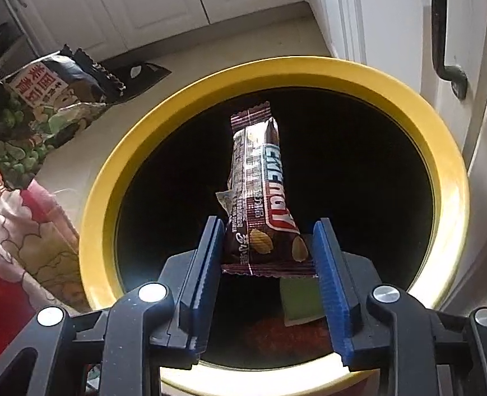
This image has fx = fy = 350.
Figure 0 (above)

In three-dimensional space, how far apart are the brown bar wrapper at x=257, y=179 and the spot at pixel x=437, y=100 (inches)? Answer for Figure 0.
7.9 inches
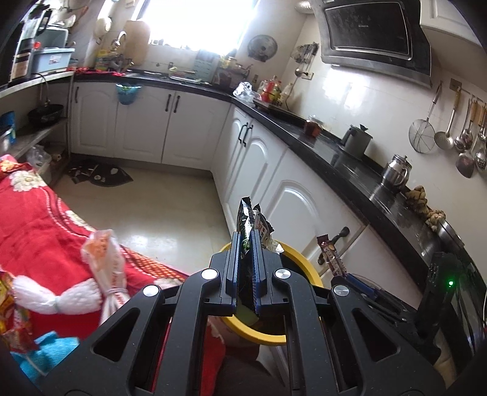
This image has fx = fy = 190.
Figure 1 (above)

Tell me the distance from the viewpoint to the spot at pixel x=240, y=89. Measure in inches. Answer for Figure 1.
50.8 inches
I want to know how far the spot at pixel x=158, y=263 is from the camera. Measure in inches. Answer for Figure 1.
10.2 inches
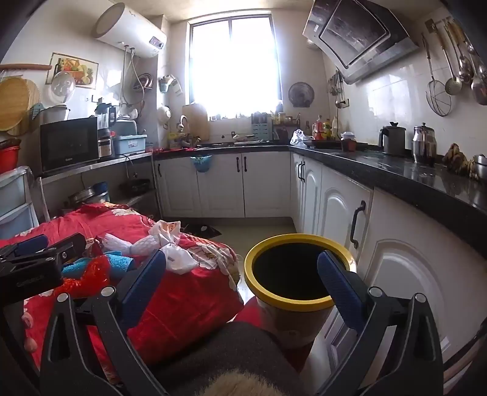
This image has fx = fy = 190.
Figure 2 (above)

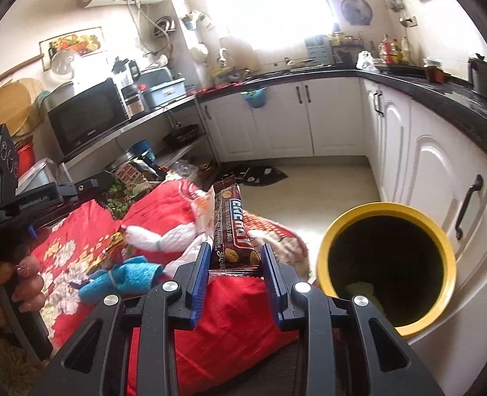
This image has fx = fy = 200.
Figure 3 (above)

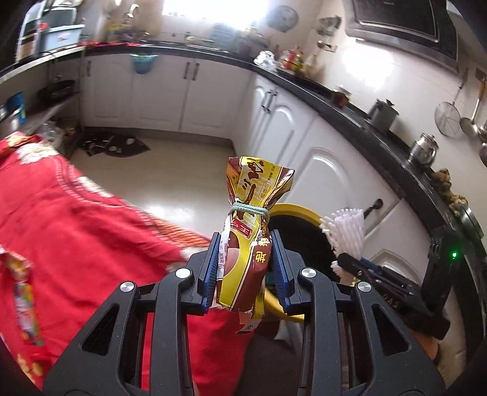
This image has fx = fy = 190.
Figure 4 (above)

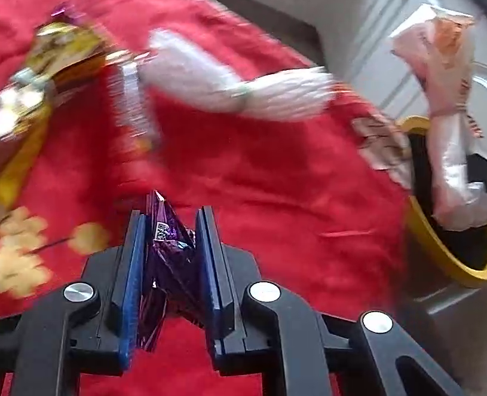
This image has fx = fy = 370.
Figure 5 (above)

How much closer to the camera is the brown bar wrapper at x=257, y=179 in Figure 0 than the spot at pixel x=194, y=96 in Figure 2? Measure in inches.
73.9 inches
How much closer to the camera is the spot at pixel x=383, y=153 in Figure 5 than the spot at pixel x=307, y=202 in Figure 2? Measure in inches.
27.2 inches
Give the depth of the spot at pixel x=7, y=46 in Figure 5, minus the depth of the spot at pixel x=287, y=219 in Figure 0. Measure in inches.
3.1 inches
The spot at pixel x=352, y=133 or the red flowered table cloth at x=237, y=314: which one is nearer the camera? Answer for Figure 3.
the red flowered table cloth at x=237, y=314
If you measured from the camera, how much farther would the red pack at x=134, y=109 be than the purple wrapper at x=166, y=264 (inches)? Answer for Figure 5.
3.2 inches
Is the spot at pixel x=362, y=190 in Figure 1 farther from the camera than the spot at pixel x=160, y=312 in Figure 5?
yes
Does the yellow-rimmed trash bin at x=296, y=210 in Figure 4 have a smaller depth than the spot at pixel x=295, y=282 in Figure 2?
yes
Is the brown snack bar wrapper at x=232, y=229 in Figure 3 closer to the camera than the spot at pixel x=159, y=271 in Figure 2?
no
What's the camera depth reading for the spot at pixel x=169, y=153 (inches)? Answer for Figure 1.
53.3 inches
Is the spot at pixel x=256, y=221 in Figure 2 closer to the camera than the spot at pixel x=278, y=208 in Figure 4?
no
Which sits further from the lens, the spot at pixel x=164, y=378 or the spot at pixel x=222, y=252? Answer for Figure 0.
the spot at pixel x=164, y=378
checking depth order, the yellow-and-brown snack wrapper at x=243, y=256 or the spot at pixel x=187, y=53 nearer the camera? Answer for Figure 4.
the yellow-and-brown snack wrapper at x=243, y=256
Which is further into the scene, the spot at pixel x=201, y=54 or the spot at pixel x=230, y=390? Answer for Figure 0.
the spot at pixel x=201, y=54
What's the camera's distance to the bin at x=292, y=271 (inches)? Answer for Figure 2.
20.9 inches
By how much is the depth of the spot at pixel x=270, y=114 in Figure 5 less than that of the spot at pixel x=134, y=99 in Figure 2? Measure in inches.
52.0 inches
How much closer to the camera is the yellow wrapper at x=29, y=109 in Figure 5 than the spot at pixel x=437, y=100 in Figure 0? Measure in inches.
3.1 inches
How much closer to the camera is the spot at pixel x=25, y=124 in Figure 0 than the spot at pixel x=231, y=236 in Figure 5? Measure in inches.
3.0 inches
